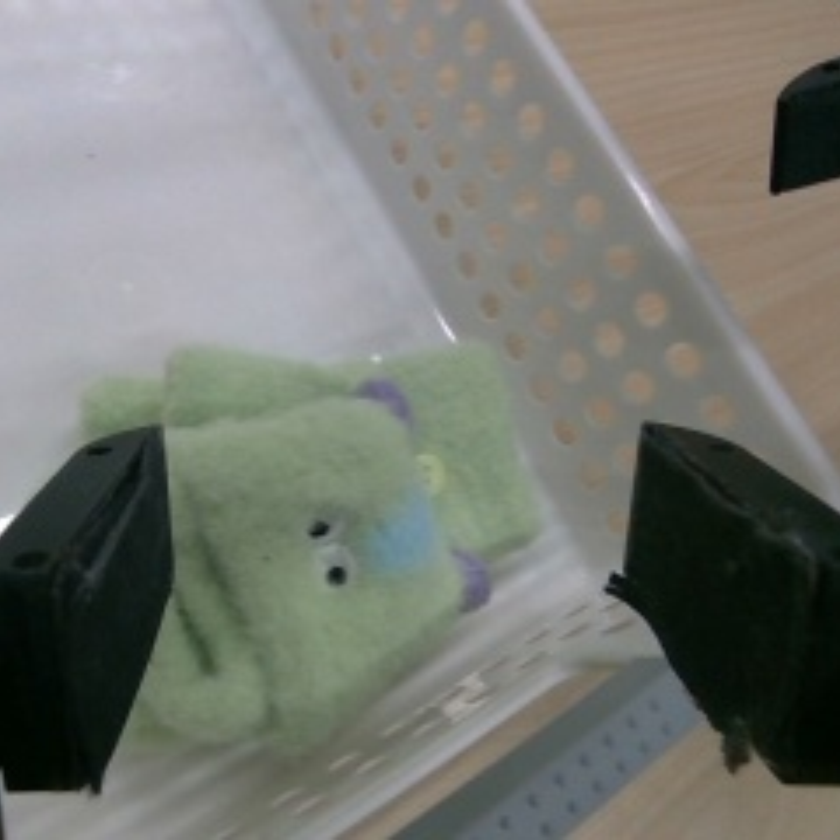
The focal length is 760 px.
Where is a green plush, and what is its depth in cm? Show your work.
Pixel: (313, 603)
Edge pixels: (291, 751), (324, 399)
Apparent size = √((324 − 291)² + (751 − 399)²) = 354 px
True size ≈ 7.2 cm
Distance from the camera = focal length × true size ÷ apparent size = 760 × 7.2 ÷ 354 = 15.5 cm
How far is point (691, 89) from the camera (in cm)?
35.4
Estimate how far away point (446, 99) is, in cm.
22.8
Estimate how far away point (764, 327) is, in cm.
30.8
